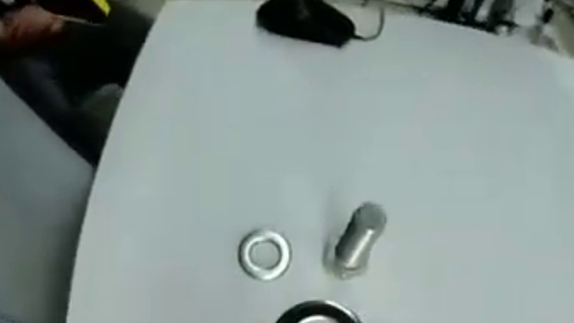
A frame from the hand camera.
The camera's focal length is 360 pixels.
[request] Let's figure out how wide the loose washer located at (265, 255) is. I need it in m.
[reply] around 0.037 m
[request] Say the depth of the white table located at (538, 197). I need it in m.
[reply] around 0.308 m
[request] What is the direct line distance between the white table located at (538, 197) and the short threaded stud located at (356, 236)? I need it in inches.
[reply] around 9.0 in
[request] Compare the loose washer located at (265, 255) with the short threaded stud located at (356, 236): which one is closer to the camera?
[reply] the short threaded stud
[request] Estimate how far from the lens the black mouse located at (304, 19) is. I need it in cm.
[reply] around 36.7 cm
